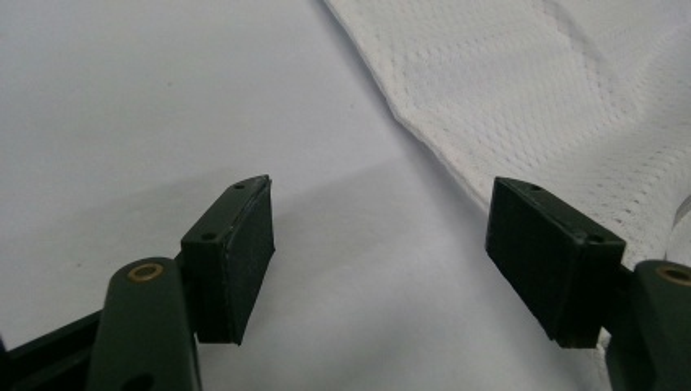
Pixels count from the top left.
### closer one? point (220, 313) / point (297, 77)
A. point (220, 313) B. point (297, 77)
A

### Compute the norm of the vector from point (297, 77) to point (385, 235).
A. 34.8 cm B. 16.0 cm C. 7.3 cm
C

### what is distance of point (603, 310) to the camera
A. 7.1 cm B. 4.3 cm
A

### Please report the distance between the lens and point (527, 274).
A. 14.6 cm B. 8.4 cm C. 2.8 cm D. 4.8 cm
B

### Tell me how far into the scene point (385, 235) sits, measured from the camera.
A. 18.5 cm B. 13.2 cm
B

